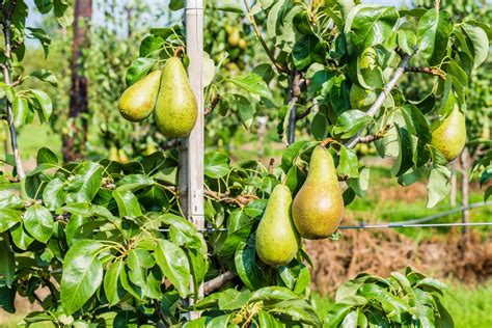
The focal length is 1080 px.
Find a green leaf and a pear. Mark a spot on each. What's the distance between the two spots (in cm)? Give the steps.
Green leaf: pixel (80, 274), depth ≈ 130.1 cm
Pear: pixel (319, 198), depth ≈ 133.6 cm
Difference across the image ≈ 30.3 cm
Depth difference = 133.6 - 130.1 = 3.5 cm
Straight-line distance = √(difference across the image² + depth difference²) = √(30.3² + 3.5²) = 30.5 cm
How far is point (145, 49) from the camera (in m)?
1.457
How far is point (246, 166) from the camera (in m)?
1.611
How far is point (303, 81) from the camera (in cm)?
169.6
